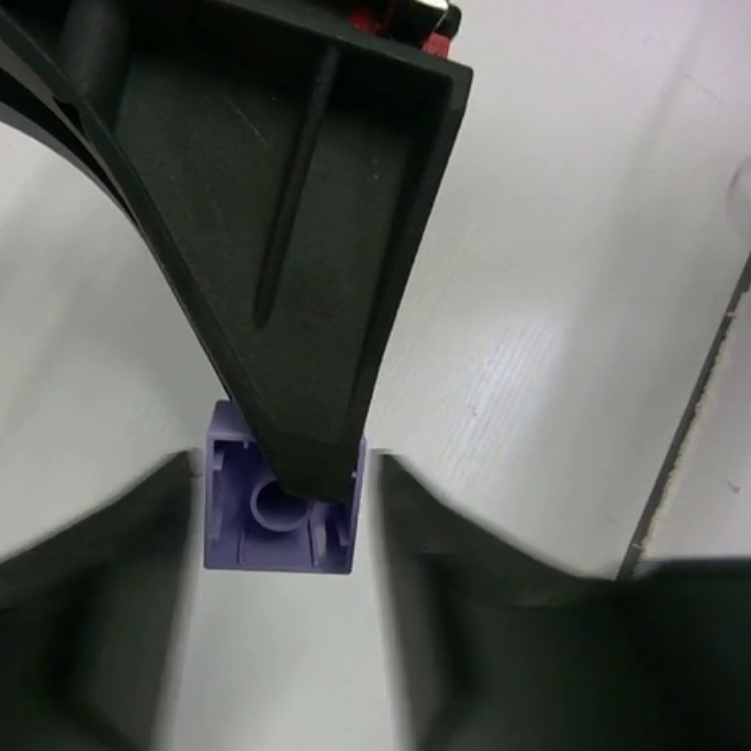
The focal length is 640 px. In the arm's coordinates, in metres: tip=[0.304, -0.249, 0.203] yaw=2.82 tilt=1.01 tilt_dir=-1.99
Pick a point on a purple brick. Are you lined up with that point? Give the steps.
Purple brick: at (250, 525)
Going straight down, the gripper lands at: (283, 468)
Gap right in the picture ≈ -0.009 m
Gap up in the picture ≈ -0.012 m
Picture right, in the arm's axes = (cos(yaw), sin(yaw)) = (cos(2.82), sin(2.82)) = (-0.949, 0.316)
Picture up, in the arm's axes = (-sin(yaw), cos(yaw)) = (-0.316, -0.949)
Move = gap right · picture right + gap up · picture up = -0.009 · (-0.949, 0.316) + (-0.012) · (-0.316, -0.949) = (0.012, 0.009) m
Target = tip + move = (0.304, -0.249) + (0.012, 0.009) = (0.316, -0.240) m
Length of the move = √(0.012² + 0.009²) = 0.015 m
Lined up (within 0.02 m)? 0.015 < 0.02, so yes
